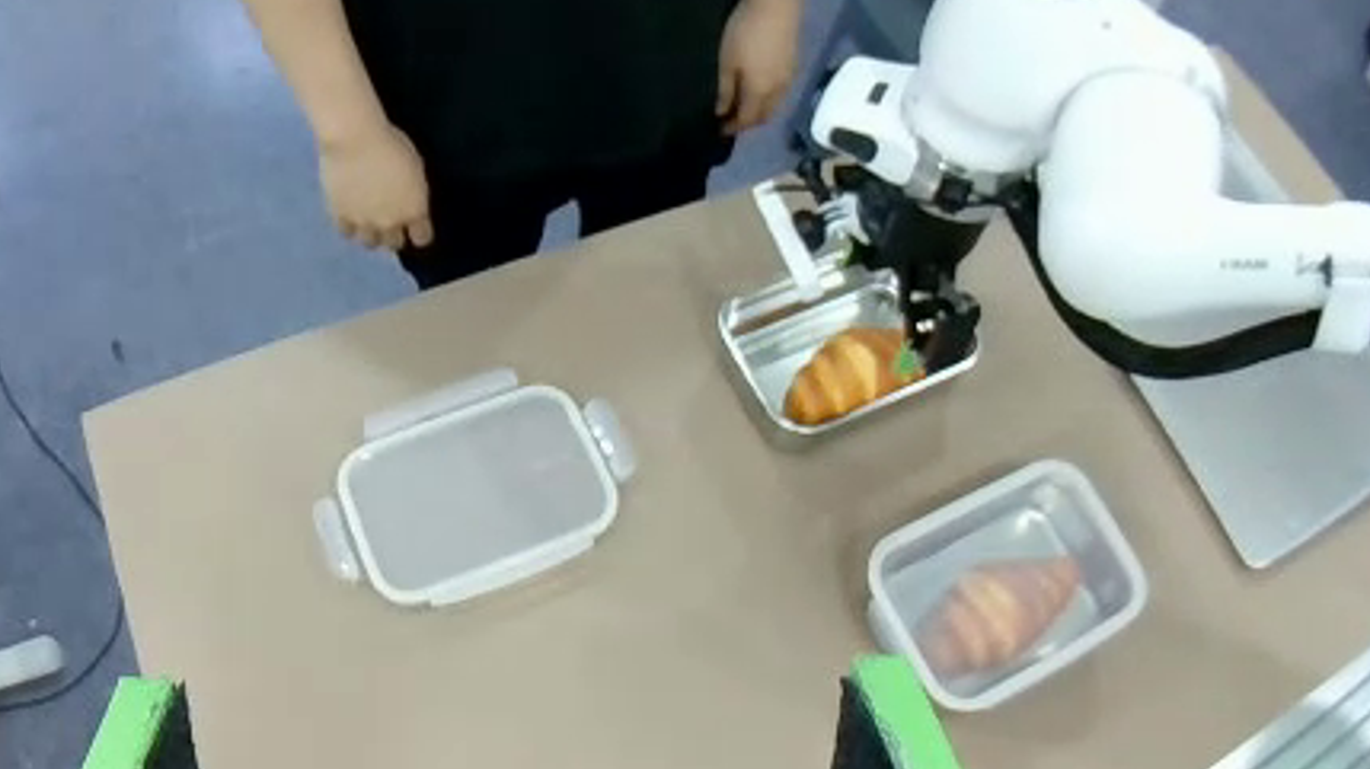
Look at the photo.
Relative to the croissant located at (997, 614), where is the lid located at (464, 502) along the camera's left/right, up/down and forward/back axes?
38.4 cm left, 8.0 cm up, 5.8 cm forward
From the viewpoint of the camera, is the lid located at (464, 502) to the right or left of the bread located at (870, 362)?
Left
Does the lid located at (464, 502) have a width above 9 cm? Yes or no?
Yes
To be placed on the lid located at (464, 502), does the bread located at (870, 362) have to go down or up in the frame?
Down
